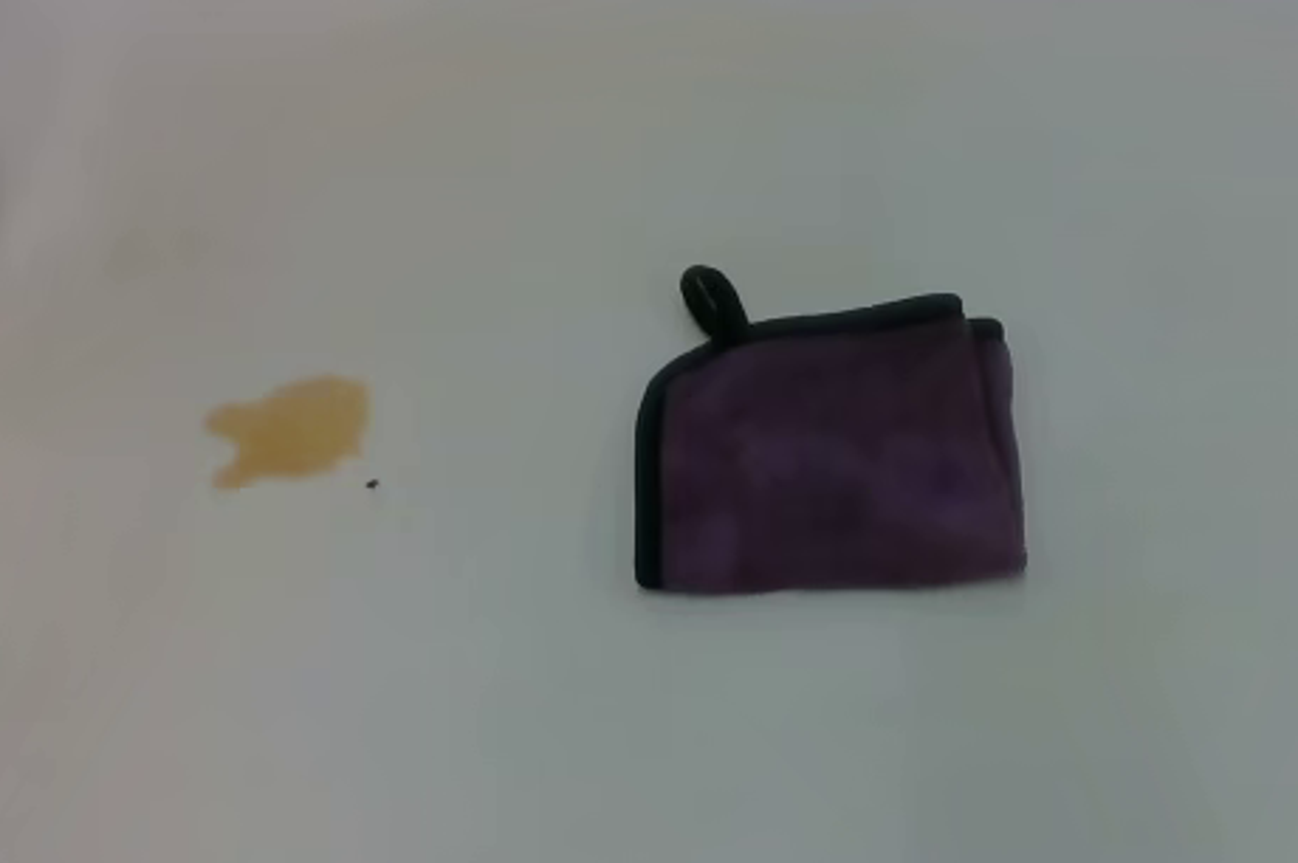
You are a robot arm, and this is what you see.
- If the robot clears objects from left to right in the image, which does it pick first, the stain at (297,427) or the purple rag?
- The stain
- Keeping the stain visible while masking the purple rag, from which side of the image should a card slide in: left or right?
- Right
